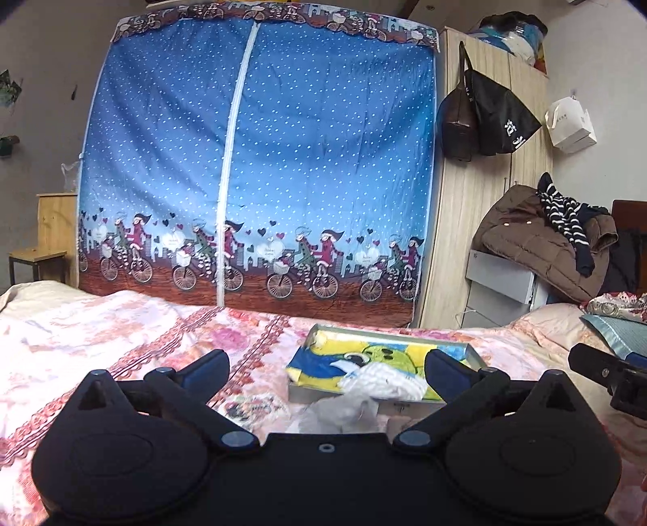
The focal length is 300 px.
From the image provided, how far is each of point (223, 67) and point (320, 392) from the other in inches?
51.40

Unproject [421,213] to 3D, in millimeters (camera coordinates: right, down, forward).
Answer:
(430, -295, 1315)

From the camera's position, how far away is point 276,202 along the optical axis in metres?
1.167

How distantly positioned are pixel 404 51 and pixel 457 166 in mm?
638

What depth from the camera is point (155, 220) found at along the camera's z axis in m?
1.095

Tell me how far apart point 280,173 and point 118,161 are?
0.749 m

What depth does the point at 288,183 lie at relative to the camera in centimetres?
116.4

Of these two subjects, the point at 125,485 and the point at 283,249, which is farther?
the point at 283,249

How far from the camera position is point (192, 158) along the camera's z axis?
1073 millimetres

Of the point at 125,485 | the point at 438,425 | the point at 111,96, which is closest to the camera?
the point at 125,485

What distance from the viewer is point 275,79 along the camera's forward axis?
1.074 meters

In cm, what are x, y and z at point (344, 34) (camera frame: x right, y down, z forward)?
(8.3, -114.3, 107.5)

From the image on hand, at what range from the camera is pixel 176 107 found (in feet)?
3.340

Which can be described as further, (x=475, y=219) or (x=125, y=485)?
(x=475, y=219)

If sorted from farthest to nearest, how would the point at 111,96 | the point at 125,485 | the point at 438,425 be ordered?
the point at 111,96 > the point at 438,425 > the point at 125,485

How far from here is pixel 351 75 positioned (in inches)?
44.27

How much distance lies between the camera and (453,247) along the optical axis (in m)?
1.360

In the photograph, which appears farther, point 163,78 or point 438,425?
point 163,78

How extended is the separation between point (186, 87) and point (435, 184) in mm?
1224

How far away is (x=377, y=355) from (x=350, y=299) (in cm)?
70.0

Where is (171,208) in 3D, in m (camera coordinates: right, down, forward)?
(-0.635, -0.281, 1.094)

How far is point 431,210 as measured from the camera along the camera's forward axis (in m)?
1.339

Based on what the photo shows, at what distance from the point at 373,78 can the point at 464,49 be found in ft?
1.987
